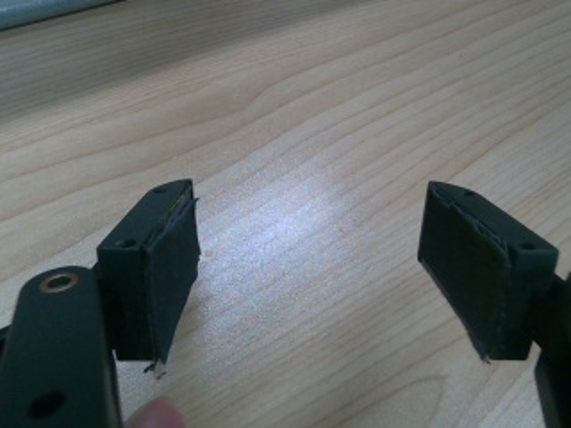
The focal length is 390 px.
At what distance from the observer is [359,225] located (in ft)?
0.47

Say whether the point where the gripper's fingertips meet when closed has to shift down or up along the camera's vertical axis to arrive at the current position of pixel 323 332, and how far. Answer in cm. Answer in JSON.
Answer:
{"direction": "down", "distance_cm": 4.3}

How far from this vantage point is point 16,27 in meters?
0.16

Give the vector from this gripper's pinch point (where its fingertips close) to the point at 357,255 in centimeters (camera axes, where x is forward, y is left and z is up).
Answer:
(3.1, -2.1, -2.0)

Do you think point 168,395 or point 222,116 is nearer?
point 168,395

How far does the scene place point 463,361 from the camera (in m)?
0.13

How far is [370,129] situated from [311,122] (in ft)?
0.09

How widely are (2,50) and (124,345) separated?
14.1cm

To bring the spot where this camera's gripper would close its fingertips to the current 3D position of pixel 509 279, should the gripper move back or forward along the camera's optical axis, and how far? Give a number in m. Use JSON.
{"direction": "back", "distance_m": 0.037}

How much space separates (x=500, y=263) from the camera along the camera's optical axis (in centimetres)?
7.3

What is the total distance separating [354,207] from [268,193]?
33mm

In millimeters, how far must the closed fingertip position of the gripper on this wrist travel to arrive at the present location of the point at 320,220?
36

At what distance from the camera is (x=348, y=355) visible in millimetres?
123

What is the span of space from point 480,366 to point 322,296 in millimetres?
58

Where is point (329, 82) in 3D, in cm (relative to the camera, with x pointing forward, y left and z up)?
(17.3, -2.0, 5.9)

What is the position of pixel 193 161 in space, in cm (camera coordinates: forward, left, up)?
(14.4, 3.4, 2.0)

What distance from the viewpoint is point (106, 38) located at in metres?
0.16

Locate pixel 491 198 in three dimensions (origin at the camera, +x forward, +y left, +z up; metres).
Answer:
(0.160, -0.086, 0.006)

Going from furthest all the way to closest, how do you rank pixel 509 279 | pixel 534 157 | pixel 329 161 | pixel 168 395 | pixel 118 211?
pixel 534 157 > pixel 329 161 > pixel 118 211 > pixel 168 395 > pixel 509 279

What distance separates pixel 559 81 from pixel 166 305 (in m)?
0.23

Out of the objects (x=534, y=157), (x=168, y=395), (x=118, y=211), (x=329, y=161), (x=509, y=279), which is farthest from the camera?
(x=534, y=157)

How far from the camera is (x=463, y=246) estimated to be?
0.09m

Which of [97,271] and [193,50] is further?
[193,50]

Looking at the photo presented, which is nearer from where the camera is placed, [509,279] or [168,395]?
[509,279]

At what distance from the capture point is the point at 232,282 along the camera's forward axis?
12.7cm

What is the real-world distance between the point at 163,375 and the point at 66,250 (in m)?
0.05

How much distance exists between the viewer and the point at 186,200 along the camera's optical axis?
0.10 m
